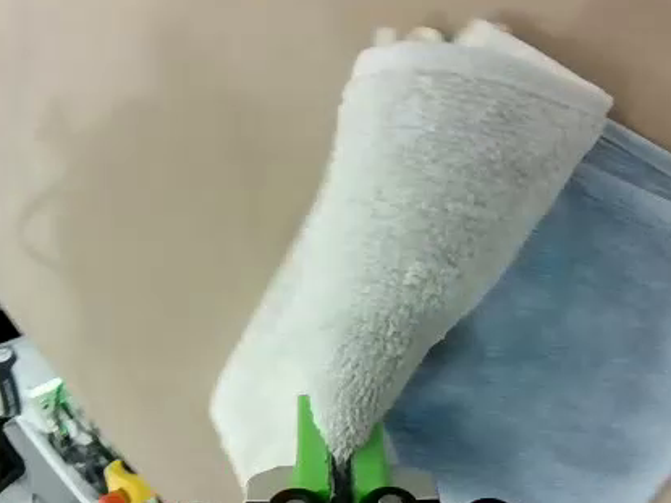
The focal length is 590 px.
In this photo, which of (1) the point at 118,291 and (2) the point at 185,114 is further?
(1) the point at 118,291

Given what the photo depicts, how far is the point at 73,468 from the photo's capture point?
101.6 centimetres

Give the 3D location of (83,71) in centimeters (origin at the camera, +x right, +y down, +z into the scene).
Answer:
(-21.6, -15.6, 45.8)

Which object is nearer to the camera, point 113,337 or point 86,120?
point 86,120

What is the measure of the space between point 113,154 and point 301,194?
0.210m

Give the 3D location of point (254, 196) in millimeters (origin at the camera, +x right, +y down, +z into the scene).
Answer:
(-47, -32, 339)

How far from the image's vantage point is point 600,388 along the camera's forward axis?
0.199m

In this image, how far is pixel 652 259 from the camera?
7.13 inches

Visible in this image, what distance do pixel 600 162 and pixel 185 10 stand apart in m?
0.277

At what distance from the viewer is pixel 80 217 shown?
51.0 centimetres

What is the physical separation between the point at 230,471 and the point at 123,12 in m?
0.361

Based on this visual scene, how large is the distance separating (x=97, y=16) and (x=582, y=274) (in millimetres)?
412

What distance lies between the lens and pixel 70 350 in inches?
23.74

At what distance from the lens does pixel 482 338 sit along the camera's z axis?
0.232 m

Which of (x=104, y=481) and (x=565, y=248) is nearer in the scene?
(x=565, y=248)

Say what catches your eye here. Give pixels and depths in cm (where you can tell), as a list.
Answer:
- grey-blue towel (618, 348): 19.3 cm
- cream-white towel (435, 248)

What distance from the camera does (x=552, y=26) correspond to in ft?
0.681

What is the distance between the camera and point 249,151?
1.100 ft
